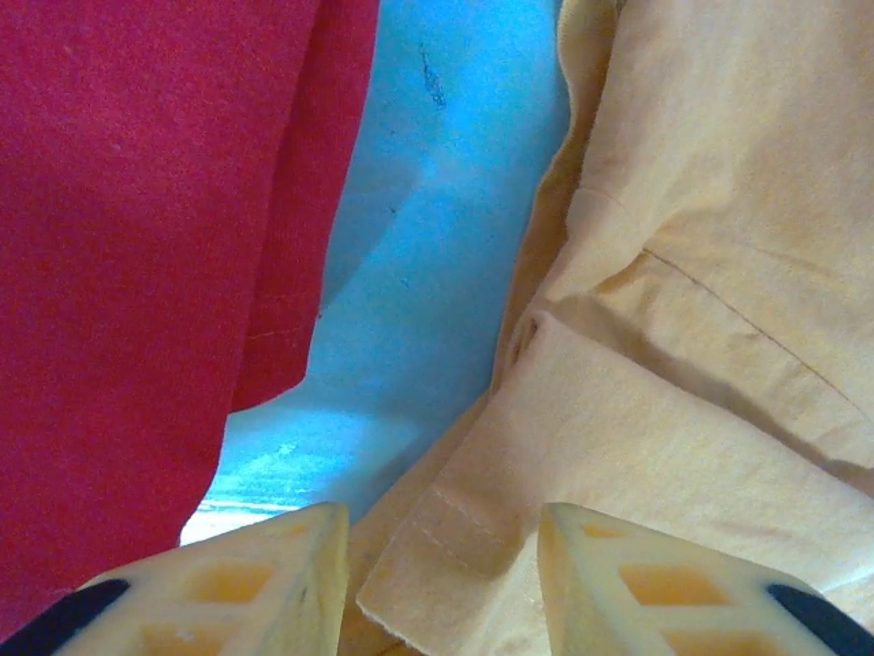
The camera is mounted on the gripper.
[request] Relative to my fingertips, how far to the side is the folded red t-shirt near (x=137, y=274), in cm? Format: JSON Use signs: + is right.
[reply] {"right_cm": -3.8}
